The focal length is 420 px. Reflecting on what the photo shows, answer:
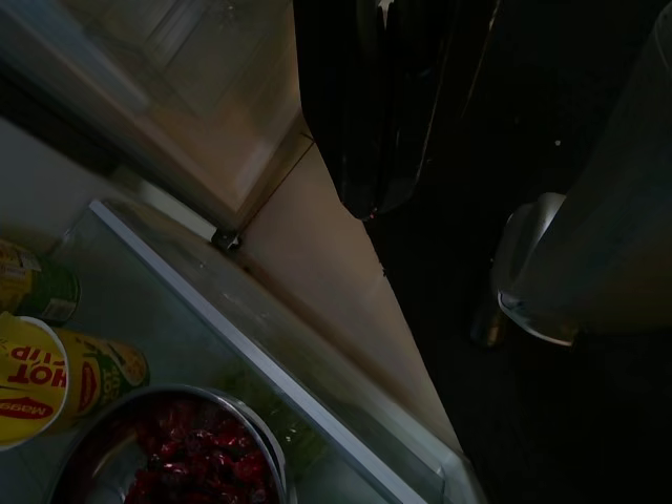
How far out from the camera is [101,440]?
0.300 meters

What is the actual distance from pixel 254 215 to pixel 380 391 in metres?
0.367

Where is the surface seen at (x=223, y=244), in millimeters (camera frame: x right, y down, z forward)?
(-207, -27, 743)

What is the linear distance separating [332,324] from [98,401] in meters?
0.423

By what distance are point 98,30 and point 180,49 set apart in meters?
0.087

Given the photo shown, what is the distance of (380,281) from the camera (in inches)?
27.06

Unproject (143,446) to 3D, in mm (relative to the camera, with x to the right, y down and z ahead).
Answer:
(-149, 145, 312)

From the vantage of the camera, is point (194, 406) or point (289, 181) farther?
point (289, 181)

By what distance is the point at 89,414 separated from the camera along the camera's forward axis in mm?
292

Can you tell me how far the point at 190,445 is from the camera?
0.306 meters

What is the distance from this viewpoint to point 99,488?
0.990ft

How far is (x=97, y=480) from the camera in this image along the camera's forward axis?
301 millimetres

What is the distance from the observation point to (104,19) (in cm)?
32.7

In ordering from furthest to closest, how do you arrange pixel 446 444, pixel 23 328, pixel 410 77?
pixel 446 444 → pixel 23 328 → pixel 410 77

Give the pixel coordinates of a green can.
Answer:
(37,288)

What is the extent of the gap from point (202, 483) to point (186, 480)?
0.013 metres

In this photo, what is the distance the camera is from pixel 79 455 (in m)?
0.292

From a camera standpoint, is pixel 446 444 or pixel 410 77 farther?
pixel 446 444
